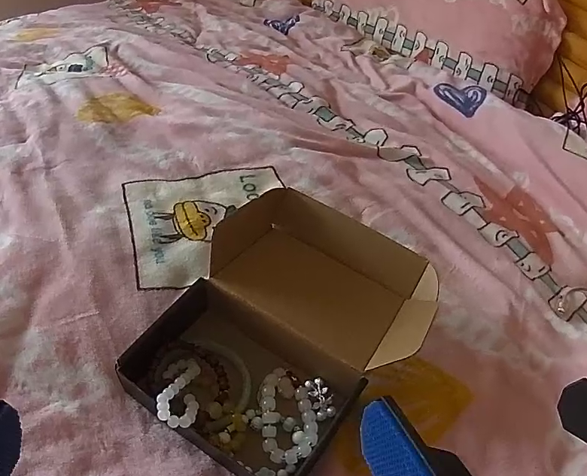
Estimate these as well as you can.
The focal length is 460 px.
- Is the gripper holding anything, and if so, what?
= Nothing that can be seen
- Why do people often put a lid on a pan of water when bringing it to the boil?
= A lid keeps the heat in, so the water boils sooner.
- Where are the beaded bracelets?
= In the open cardboard box
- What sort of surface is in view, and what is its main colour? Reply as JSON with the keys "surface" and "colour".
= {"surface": "patterned bedding", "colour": "pink"}
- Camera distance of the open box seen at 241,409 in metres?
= 0.315
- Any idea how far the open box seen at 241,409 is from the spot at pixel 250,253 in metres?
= 0.134
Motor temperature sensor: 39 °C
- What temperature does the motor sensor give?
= 39 °C
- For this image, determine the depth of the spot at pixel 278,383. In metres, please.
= 0.336
